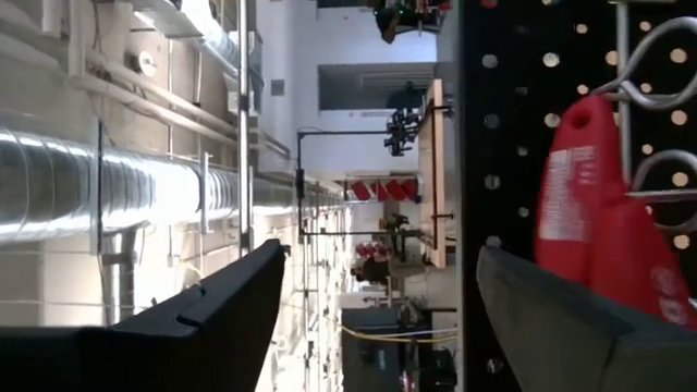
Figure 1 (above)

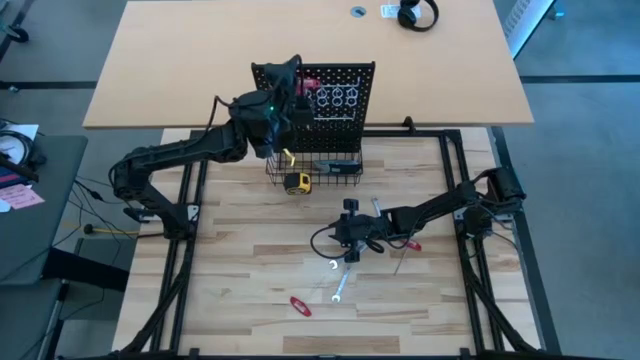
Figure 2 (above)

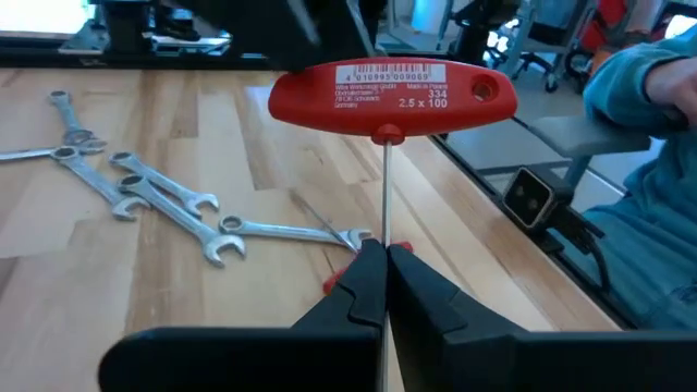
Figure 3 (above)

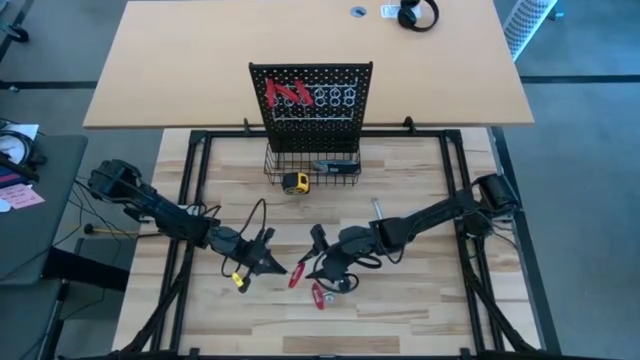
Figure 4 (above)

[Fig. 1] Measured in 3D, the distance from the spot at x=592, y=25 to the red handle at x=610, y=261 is 0.10 m.
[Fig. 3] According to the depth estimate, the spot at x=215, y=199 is 0.30 m from the camera.
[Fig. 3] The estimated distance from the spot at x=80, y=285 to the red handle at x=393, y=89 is 0.24 m.
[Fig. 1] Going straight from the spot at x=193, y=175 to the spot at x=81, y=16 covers 1.19 m.
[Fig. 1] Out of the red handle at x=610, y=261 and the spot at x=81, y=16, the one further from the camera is the spot at x=81, y=16.
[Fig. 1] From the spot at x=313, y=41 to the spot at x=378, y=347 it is 3.89 m.
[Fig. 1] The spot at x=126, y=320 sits 0.06 m from the camera.
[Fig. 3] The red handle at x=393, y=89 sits 0.11 m from the camera.
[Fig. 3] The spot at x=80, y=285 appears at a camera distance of 0.22 m.
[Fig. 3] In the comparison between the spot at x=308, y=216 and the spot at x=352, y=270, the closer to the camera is the spot at x=352, y=270.
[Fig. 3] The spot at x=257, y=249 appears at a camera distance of 0.27 m.
